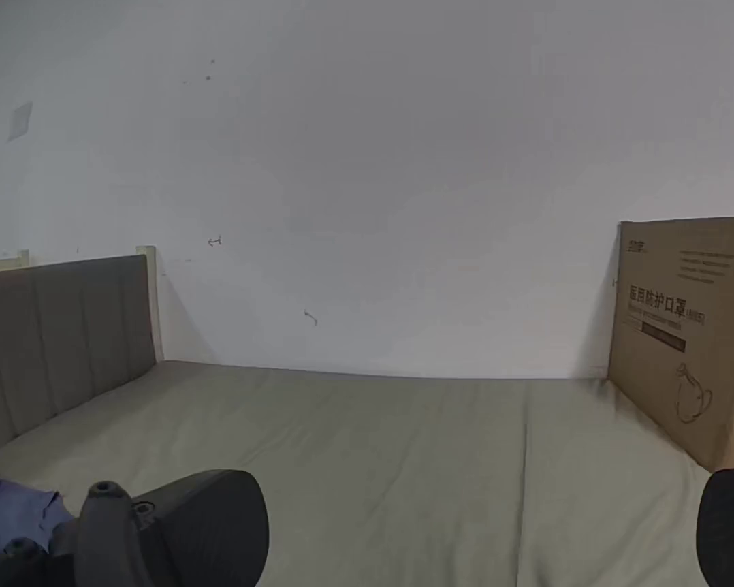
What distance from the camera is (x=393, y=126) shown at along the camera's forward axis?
105.6 centimetres

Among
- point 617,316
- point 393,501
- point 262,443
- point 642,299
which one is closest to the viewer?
point 393,501

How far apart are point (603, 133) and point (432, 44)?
587mm

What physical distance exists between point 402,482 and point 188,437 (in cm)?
46.1

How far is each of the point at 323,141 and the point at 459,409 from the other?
2.742ft

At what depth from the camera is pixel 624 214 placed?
94.4cm

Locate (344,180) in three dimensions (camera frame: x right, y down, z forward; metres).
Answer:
(-0.075, -0.325, 1.103)

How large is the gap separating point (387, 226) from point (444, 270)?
0.206 meters

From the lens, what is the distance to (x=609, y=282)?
99.2 cm

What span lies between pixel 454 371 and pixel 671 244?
0.701m

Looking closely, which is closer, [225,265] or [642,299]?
[642,299]

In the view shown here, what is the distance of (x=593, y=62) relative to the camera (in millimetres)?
899

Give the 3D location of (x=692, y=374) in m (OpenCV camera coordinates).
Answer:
(0.649, 0.173, 0.579)

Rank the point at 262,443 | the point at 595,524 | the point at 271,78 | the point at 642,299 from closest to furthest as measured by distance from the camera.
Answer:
the point at 595,524
the point at 262,443
the point at 642,299
the point at 271,78

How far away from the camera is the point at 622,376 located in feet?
3.005

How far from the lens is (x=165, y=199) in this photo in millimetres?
1224

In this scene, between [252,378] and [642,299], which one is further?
[252,378]

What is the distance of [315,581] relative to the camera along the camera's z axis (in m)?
0.395

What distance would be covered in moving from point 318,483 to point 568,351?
828 millimetres

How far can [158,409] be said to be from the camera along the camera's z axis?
87.4 centimetres

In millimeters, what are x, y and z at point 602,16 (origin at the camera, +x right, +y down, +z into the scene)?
(682, -912, 863)

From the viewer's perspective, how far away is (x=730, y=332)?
466 millimetres

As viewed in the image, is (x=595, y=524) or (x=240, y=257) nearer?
(x=595, y=524)
